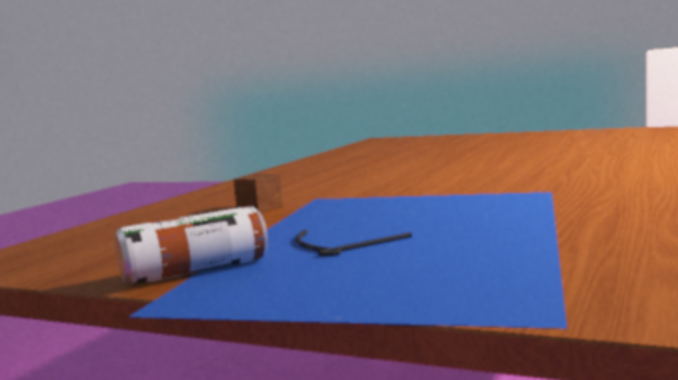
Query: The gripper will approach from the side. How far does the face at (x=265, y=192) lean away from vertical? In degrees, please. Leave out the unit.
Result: 1
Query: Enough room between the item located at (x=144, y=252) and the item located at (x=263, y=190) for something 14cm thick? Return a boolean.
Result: True
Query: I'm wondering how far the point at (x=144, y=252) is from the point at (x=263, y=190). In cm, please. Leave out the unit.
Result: 33
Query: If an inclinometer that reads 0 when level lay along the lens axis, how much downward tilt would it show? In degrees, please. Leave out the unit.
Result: 9
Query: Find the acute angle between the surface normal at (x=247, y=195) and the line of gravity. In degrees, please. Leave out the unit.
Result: 90
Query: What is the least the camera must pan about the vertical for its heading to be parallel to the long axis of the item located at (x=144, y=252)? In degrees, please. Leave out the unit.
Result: 64
